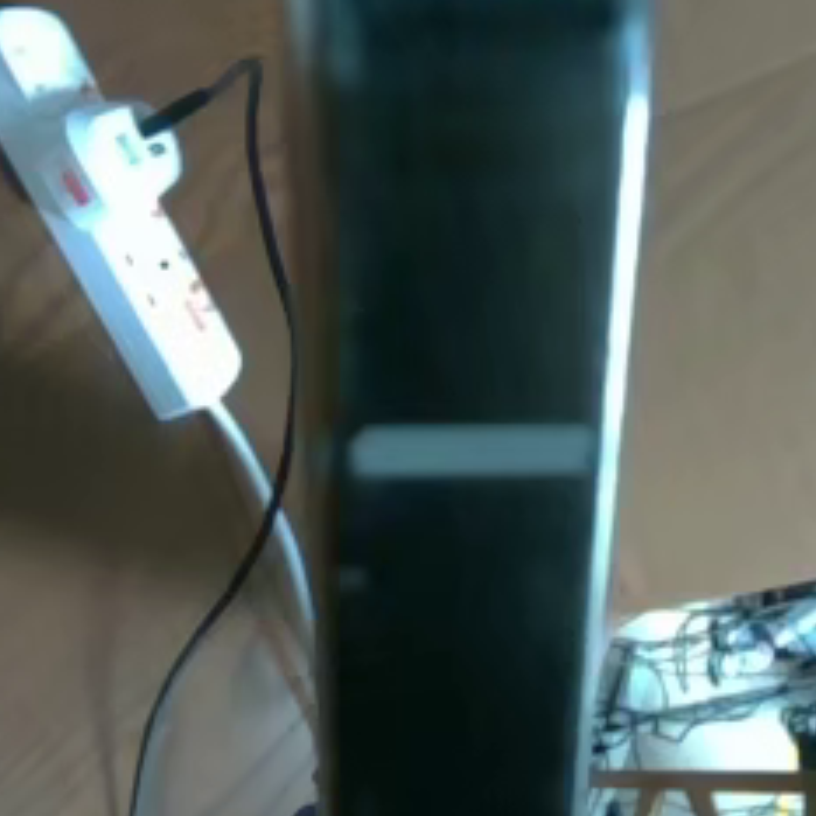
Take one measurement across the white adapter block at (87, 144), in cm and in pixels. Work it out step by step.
Actual span ≈ 20.4 cm
Endpoints: (8, 7), (227, 386)
Apparent span = √((227 - 8)² + (386 - 7)²) = 438 px
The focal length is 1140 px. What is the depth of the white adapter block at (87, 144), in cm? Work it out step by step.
Depth = focal length × actual span / apparent span = 1140 × 20.4 / 438 = 53.1 cm
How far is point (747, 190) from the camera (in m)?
0.857
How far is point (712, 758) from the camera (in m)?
3.126
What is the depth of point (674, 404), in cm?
95.0
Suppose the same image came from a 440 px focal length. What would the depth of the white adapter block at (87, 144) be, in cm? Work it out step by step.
Depth = focal length × actual span / apparent span = 440 × 20.4 / 438 = 20.5 cm
